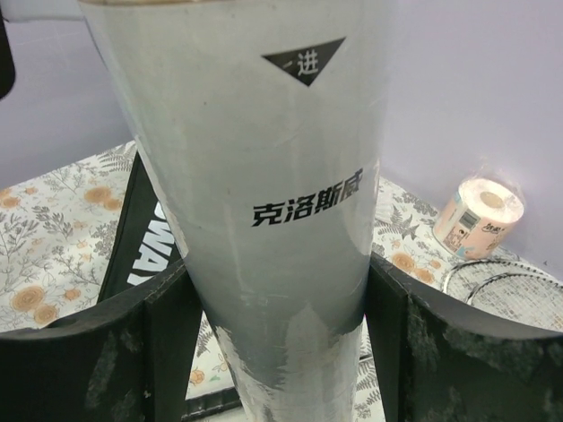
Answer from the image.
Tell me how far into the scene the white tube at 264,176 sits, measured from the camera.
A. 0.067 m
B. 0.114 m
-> A. 0.067 m
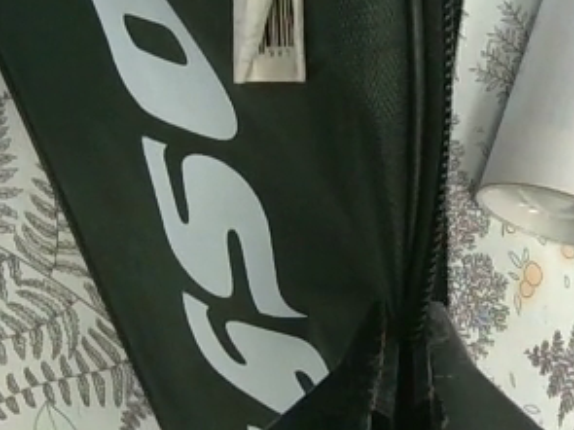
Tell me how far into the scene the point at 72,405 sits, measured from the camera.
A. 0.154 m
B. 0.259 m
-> B. 0.259 m
